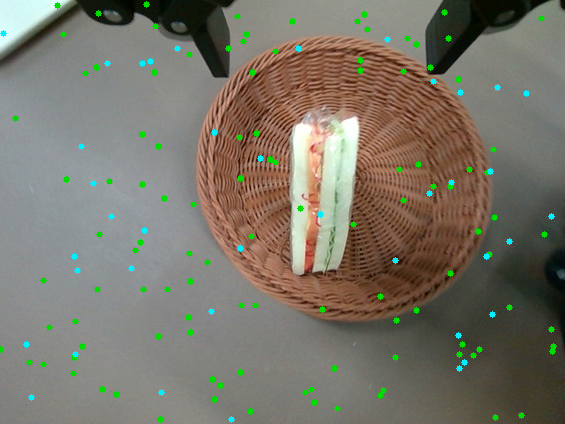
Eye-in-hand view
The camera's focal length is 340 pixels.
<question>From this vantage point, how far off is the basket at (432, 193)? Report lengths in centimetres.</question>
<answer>37.5cm</answer>
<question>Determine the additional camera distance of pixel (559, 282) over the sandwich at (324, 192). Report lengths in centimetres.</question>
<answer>8.1cm</answer>
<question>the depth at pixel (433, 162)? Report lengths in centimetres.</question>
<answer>38.3cm</answer>
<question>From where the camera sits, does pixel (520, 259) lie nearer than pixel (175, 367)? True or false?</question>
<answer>False</answer>
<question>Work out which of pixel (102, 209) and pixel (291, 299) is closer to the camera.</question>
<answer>Pixel (291, 299)</answer>
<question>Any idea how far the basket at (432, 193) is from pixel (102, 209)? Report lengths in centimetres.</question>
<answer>35.3cm</answer>
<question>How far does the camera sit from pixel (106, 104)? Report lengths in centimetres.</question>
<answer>38.6cm</answer>
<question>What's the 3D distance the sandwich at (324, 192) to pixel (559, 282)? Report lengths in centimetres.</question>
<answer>28.3cm</answer>
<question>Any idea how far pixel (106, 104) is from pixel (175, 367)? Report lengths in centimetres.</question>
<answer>29.3cm</answer>
